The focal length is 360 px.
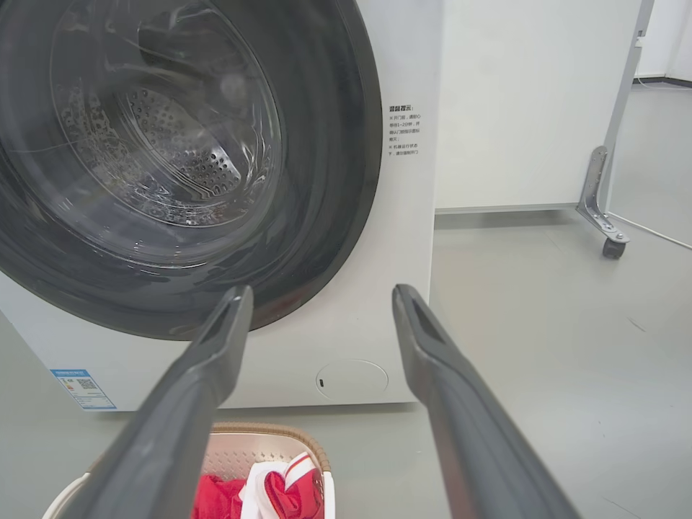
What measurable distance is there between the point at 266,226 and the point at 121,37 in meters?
0.23

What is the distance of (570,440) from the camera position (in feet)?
1.79

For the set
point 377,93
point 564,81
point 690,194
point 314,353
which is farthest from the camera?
point 690,194

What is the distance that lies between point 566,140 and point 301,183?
2.962ft

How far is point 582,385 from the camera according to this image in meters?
0.64

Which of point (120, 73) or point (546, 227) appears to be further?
point (546, 227)

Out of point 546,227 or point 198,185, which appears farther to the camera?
point 546,227

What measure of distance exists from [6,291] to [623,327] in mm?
1103

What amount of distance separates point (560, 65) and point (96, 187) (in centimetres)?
101.1

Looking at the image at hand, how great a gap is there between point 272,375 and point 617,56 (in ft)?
3.49

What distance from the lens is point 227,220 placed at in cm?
43.5

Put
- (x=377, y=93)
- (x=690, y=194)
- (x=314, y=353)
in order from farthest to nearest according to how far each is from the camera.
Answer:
(x=690, y=194) > (x=314, y=353) > (x=377, y=93)

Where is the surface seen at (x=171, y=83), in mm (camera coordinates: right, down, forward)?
(-184, -185, 379)

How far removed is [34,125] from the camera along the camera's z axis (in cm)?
38.5

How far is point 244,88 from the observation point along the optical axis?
36.8 centimetres

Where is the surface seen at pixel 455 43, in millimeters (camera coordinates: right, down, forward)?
(252, -501, 867)

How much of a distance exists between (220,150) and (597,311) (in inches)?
33.37

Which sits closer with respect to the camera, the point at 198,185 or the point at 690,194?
the point at 198,185

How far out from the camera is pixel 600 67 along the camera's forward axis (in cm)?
89.1

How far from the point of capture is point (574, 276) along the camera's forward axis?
3.038ft

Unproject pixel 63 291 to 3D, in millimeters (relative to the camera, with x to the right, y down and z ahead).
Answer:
(-359, 40, 434)

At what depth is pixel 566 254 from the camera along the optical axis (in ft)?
3.35

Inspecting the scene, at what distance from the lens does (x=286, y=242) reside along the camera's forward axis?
1.358 ft
